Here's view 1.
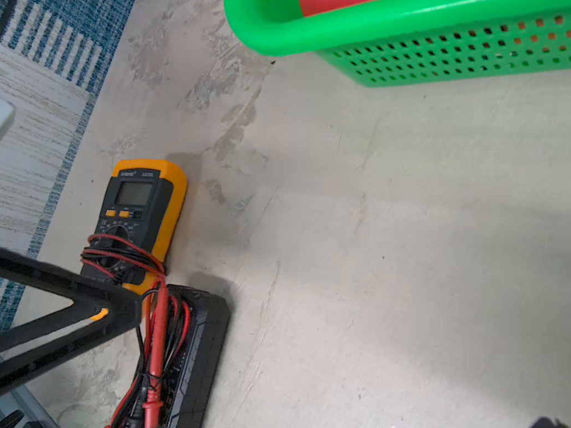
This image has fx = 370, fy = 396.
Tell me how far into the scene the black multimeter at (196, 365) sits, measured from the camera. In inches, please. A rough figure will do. 11 inches.
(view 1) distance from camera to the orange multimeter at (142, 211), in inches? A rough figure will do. 14 inches.
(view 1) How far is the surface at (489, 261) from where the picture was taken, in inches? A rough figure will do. 7 inches.
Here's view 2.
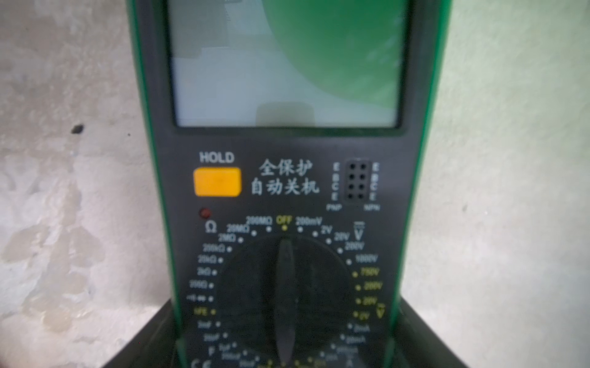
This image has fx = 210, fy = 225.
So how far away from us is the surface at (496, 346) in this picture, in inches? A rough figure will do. 4 inches.
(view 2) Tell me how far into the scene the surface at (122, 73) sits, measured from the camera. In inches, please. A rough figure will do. 3 inches.
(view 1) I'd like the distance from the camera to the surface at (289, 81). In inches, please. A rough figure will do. 13 inches.
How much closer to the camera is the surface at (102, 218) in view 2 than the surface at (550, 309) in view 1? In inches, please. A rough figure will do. 3 inches.
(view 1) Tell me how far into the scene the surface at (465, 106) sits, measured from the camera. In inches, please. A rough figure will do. 9 inches.
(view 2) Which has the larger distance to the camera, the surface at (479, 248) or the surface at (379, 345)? The surface at (479, 248).
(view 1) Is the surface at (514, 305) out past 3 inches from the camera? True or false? True.
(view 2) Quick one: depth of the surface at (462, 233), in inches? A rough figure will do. 3 inches.
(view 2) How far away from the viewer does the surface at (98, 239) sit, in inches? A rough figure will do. 3 inches.
